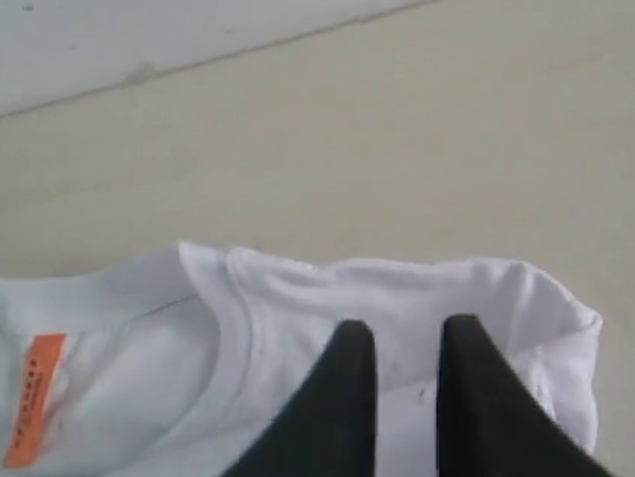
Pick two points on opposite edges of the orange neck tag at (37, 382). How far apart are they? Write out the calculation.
Physical size ≈ 5.2 cm
Endpoints: (18, 467), (48, 335)
Size in pixels = sqrt((48 - 18)^2 + (467 - 335)^2) = 135 px
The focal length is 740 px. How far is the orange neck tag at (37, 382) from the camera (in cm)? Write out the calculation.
Depth = focal length * physical size / size in pixels = 740 * 5.2 / 135 = 28.5 cm
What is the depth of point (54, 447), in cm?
28.2
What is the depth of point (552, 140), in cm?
28.7
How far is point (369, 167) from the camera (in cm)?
31.0
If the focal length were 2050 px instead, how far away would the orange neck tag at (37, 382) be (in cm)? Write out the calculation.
Depth = focal length * physical size / size in pixels = 2050 * 5.2 / 135 = 79.0 cm
